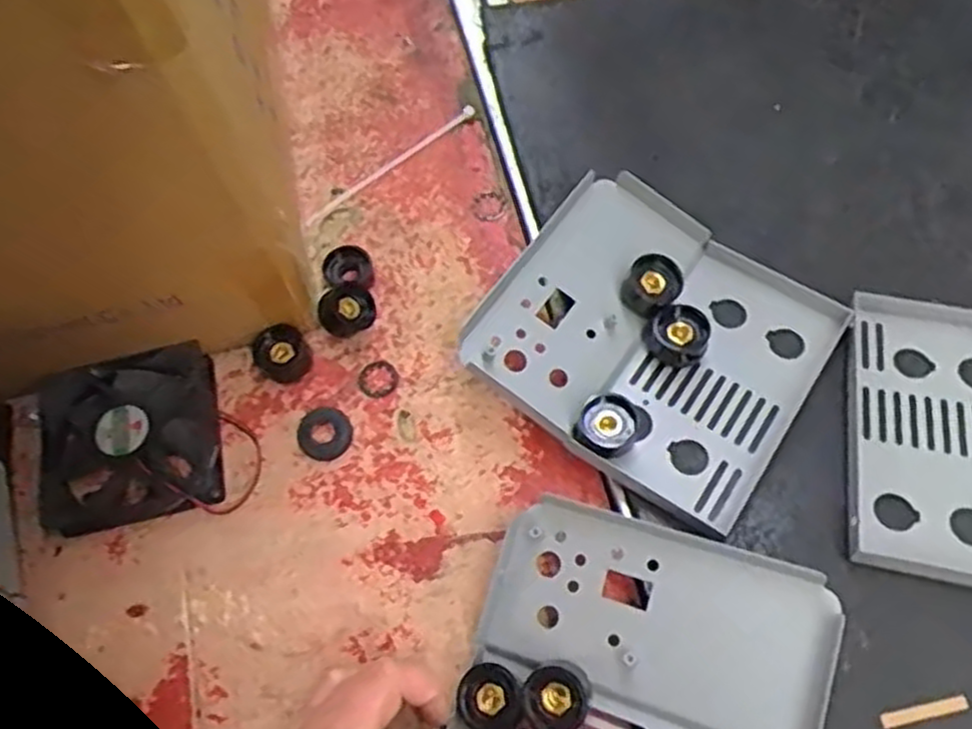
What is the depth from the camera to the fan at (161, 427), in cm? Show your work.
Opposite edges: (133, 354), (133, 523)
Physical size across the line of sight ≈ 9.8 cm
Size in the image = 523 - 354 = 169 px
Focal length ≈ 800 px
Depth = focal length * physical size / size in the image = 800 * 9.8 / 169 = 46.4 cm
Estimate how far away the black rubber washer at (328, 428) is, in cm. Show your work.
Opposite edges: (296, 434), (353, 434)
Physical size across the line of sight ≈ 3.3 cm
Size in the image = 353 - 296 = 57 px
Depth = focal length * physical size / size in the image = 800 * 3.3 / 57 = 46.3 cm
